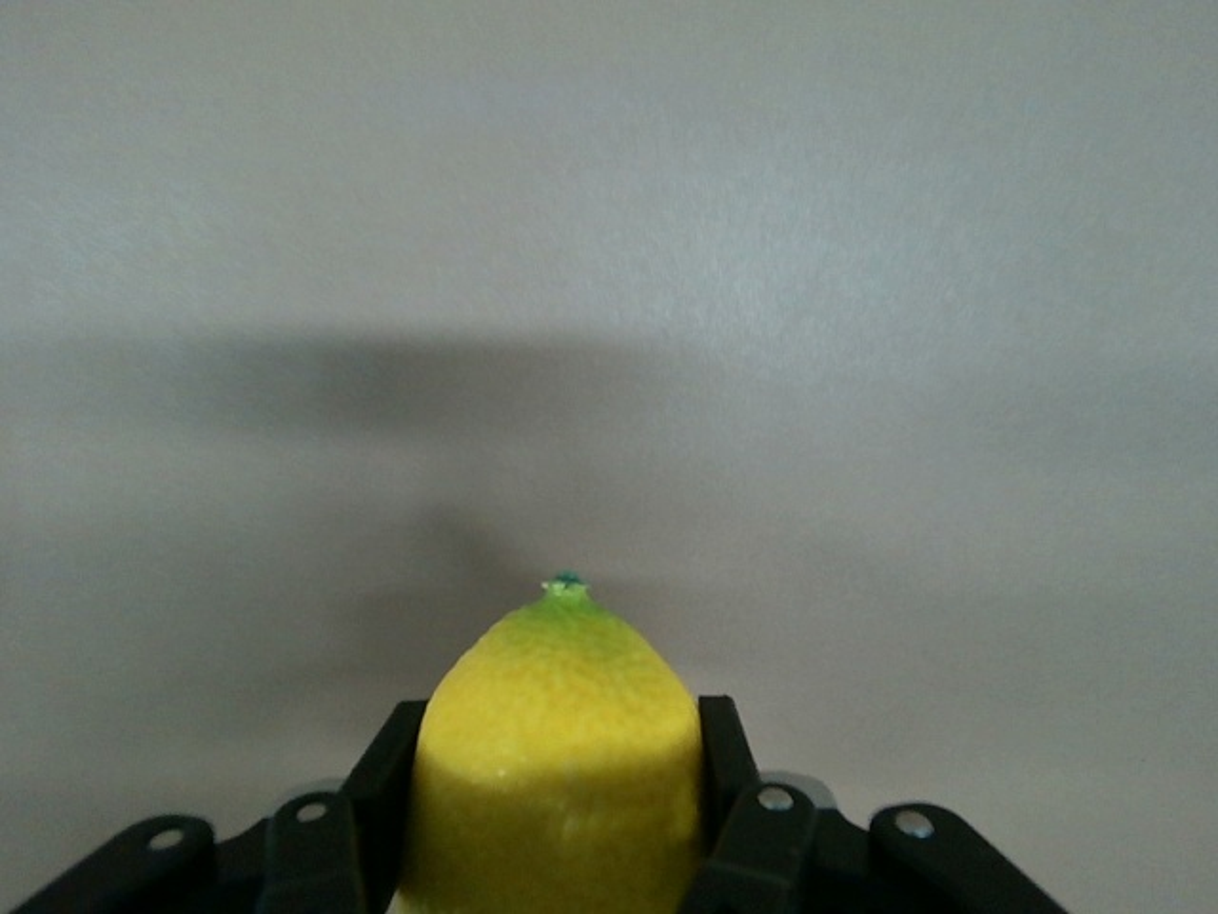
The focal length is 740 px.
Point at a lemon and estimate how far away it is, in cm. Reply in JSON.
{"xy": [556, 785], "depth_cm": 12.0}
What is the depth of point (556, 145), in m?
0.220
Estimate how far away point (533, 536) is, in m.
0.241
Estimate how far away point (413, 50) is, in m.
0.215
